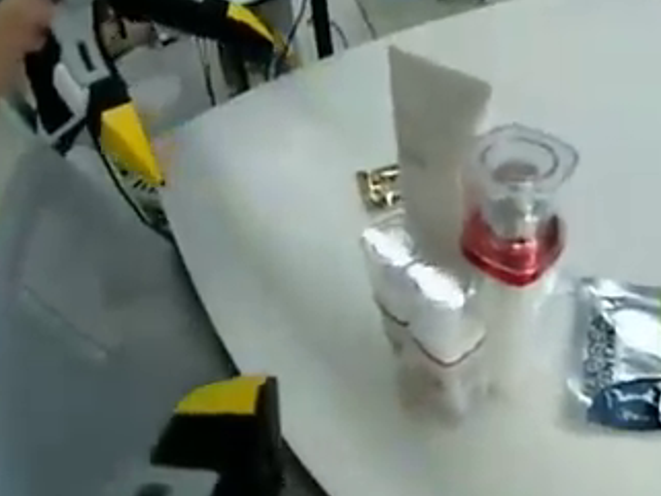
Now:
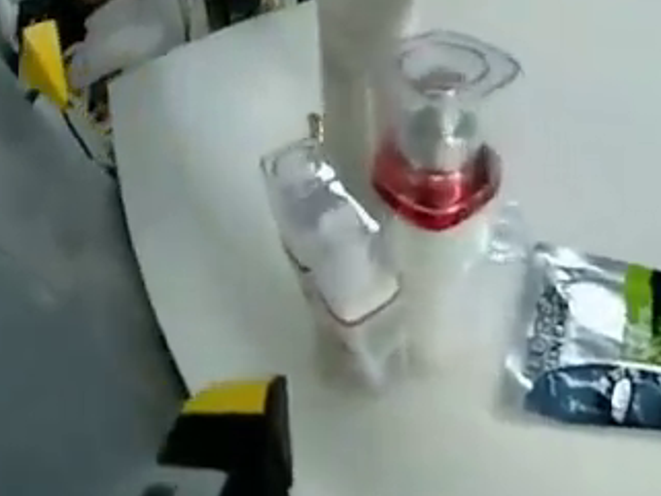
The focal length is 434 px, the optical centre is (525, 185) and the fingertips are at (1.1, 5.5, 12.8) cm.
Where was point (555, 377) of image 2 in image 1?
[610, 393]
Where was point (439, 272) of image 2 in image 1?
[518, 317]
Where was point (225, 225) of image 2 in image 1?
[292, 279]
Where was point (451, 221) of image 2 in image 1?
[531, 278]
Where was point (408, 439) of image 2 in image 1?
[490, 455]
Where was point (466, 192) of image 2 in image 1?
[540, 254]
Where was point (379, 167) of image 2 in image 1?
[468, 238]
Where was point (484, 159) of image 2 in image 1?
[555, 227]
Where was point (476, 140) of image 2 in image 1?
[548, 214]
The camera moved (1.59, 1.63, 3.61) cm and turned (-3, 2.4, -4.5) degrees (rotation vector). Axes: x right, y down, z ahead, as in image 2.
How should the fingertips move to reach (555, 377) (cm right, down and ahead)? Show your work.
Same point in image 1: (610, 393)
Lens distortion: too large to triangulate
Estimated depth ≈ 21.4 cm
Right of the camera ≈ 1.6 cm
Down from the camera ≈ 10.2 cm
Offset = (right, down, depth) − fingertips = (1.6, 10.2, 21.4) − (1.1, 5.5, 12.8) = (0.5, 4.7, 8.6) cm
Between the fingers? no
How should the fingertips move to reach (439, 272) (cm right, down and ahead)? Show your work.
Same point in image 1: (518, 317)
Lens distortion: small
Without the rotation = (518, 317) rotated by (3, -2.4, 4.5) degrees = (491, 291)
Parallax in x = 491 − 439 = 52 px
Pixels from centre = 491 − 525 = -34 px
Depth = (focal length × move right − pixels from centre × move ahead) / parallax = (434 × 1.59 − (-34) × 3.61) / 52 = (690.06 − (-122.74)) / 52 = 812.8 / 52 = 15.6 cm
Right of the camera = (x − centre x) × depth / focal length = (439 − 525) × 15.6 / 434 = -3.1 cm
Down from the camera = (y − centre y) × depth / focal length = (272 − 185) × 15.6 / 434 = 3.1 cm
Offset = (right, down, depth) − fingertips = (-3.1, 3.1, 15.6) − (1.1, 5.5, 12.8) = (-4.2, -2.4, 2.8) cm
Between the fingers? no
